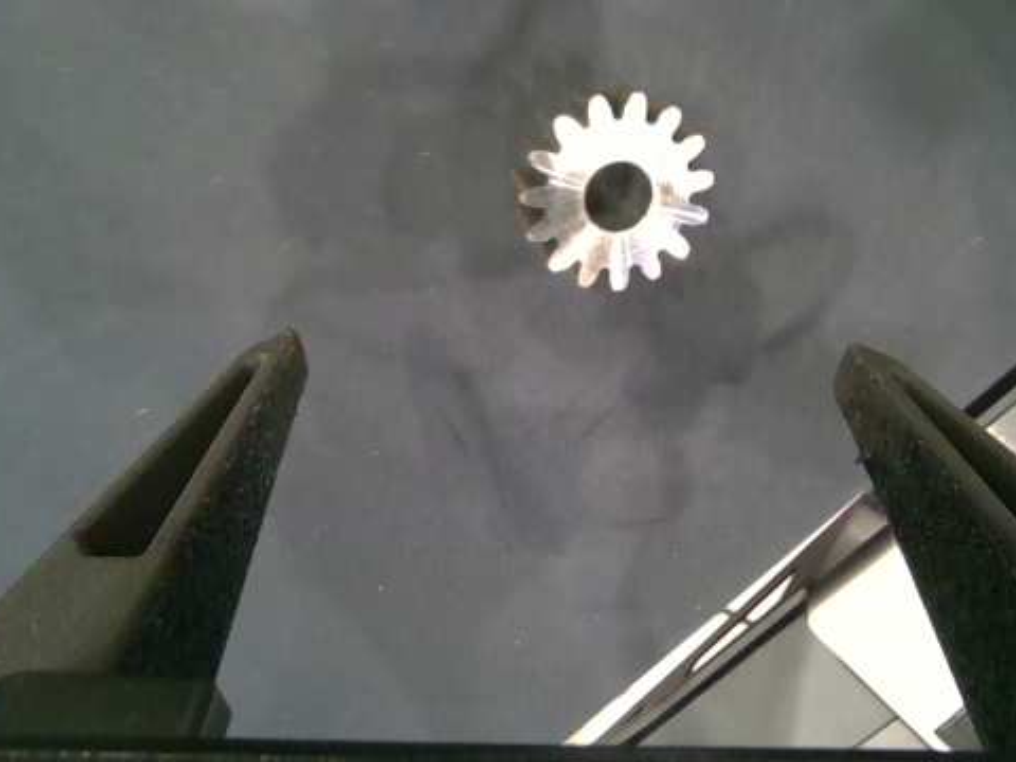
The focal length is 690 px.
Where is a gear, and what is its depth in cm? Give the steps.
Location: (625, 140)
Edges: (523, 191), (699, 191)
Apparent size = 699 - 523 = 176 px
Real size ≈ 3.9 cm
Distance from the camera = focal length · real size / apparent size = 690 · 3.9 / 176 = 15.3 cm
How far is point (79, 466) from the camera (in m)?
0.19
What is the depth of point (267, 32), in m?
0.15
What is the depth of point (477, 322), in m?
0.18
